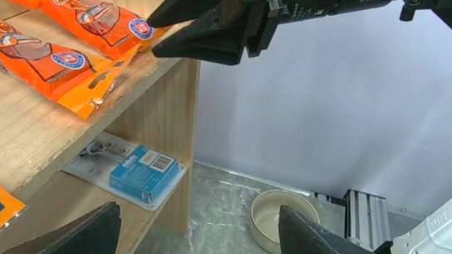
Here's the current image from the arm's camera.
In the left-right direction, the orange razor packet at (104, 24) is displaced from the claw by 10 cm to the left.
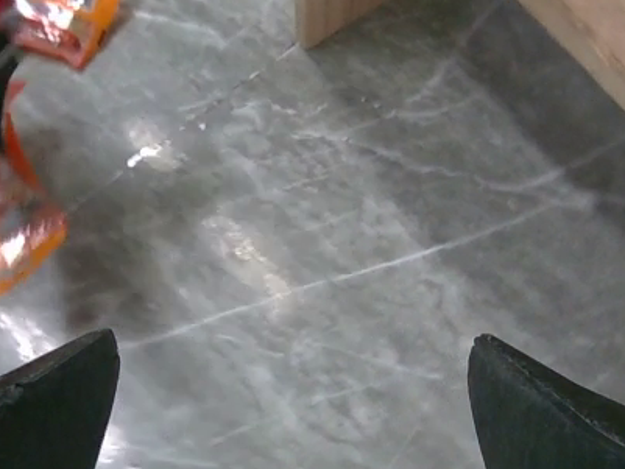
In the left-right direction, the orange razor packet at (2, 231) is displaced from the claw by 16 cm to the left.
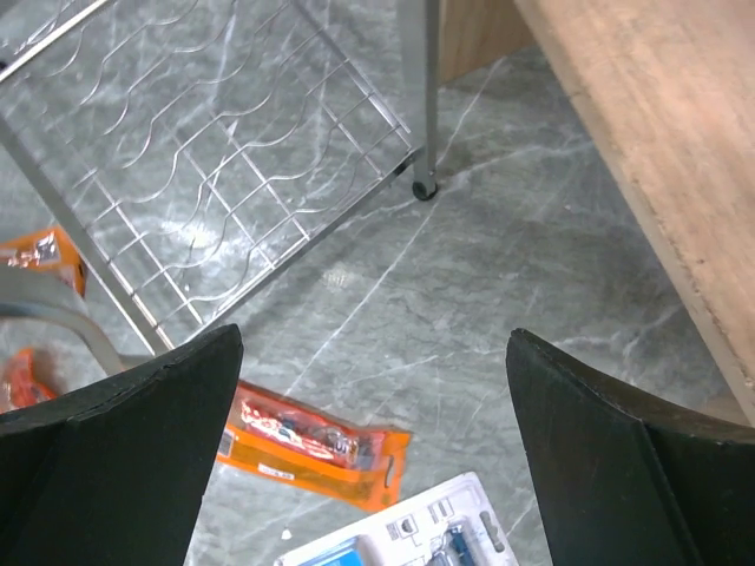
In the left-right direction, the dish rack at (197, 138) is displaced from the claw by 19 cm to the left.
